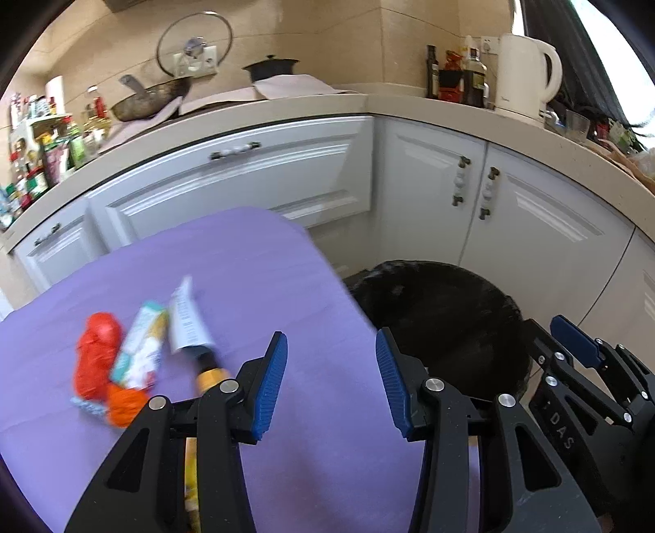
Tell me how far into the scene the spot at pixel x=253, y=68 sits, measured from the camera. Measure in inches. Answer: About 24.2in
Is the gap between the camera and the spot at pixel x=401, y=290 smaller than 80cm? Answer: Yes
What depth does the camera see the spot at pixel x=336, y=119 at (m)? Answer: About 0.563m
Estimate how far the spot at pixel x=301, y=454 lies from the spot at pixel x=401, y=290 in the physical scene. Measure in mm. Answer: About 311mm
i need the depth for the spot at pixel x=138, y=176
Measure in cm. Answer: About 40.2cm
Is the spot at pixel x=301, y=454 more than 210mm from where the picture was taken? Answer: No
